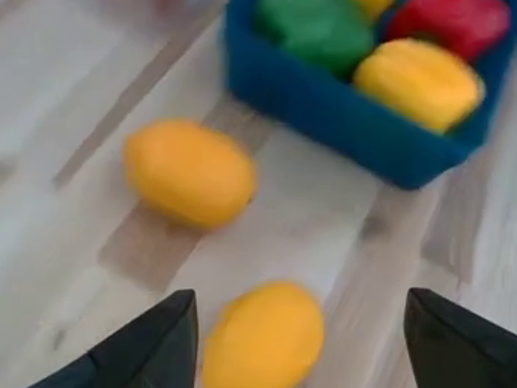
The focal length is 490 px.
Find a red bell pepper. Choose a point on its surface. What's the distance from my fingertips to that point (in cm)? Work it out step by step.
Where the fingertips would meet: at (305, 313), depth ≈ 10.9 cm
Red bell pepper: at (453, 14), depth ≈ 35.2 cm
Forward = object depth - fingertip depth = 35.2 - 10.9 = 24.3 cm
Right of the fingertips ≈ 13.2 cm
Down from the fingertips ≈ -17.6 cm
Distance = √(forward² + right² + down²) = √(24.3² + 13.2² + (-17.6)²) = 32.8 cm
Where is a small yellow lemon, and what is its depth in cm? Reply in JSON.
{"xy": [262, 348], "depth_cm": 23.6}
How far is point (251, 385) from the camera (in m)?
0.23
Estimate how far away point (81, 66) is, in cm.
35.0
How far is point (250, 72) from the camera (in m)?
0.33
